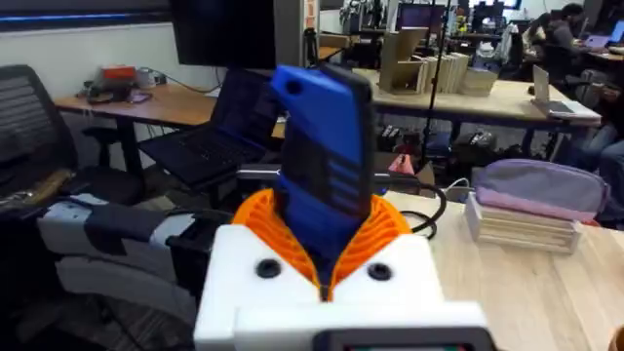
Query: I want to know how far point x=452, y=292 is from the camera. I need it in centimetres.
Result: 59.6 cm
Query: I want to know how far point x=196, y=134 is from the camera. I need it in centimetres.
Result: 104.8 cm
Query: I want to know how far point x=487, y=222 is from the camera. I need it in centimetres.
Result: 72.4 cm
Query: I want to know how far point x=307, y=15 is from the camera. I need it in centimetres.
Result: 275.4 cm
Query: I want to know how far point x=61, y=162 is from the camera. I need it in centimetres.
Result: 145.9 cm
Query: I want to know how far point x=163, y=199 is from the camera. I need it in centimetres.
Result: 205.4 cm
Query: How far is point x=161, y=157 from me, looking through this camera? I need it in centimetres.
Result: 91.0 cm
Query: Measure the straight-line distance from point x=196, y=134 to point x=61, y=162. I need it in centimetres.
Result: 80.8 cm
